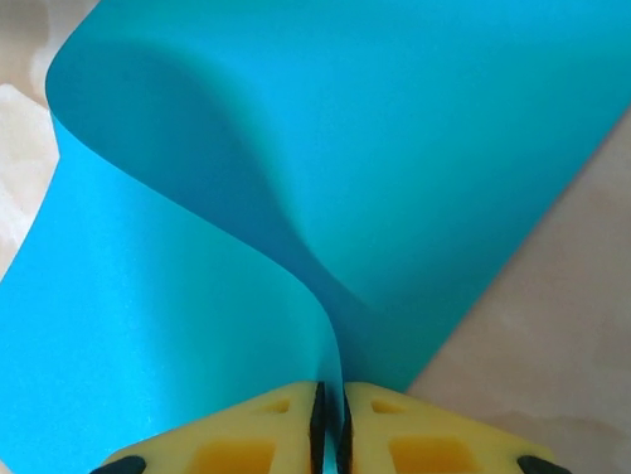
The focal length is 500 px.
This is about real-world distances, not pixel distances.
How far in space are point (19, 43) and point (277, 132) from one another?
78mm

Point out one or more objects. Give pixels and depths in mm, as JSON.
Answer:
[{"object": "sheet", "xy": [368, 98], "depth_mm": 84}]

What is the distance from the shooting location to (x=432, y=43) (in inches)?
3.07

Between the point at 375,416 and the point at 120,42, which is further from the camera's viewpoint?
the point at 120,42

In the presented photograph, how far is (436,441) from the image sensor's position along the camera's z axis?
70 mm

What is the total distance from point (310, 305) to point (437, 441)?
0.113 feet

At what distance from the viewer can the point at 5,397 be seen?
5.56 inches

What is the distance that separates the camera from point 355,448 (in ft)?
0.221

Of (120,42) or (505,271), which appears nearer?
(505,271)

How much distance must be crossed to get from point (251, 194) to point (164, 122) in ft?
0.085

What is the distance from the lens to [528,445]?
0.066 m

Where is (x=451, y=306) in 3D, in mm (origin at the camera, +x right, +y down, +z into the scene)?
(23, 12, 83)

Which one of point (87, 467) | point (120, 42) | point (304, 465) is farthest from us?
point (87, 467)

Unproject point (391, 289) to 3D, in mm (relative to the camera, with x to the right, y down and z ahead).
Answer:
(13, 9, 87)

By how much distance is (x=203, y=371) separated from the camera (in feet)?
0.355

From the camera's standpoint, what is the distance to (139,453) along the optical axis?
6.6cm

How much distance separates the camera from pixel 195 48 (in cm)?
9.8

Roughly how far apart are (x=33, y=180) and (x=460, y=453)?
0.384ft
